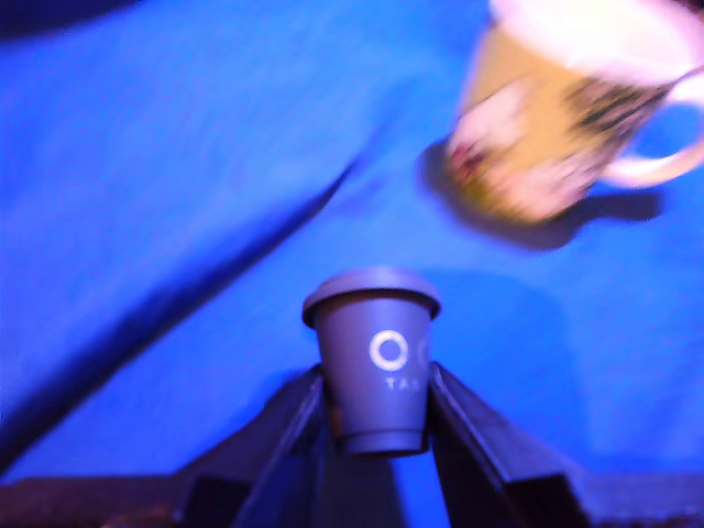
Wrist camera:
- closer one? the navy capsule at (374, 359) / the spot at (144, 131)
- The navy capsule at (374, 359)
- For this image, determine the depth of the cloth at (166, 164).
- 20.6 cm
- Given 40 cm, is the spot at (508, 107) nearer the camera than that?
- Yes
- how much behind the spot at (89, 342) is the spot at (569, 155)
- 6.5 cm
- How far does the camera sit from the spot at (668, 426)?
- 17.2 cm
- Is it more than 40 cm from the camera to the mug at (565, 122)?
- No
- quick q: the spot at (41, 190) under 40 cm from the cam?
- Yes
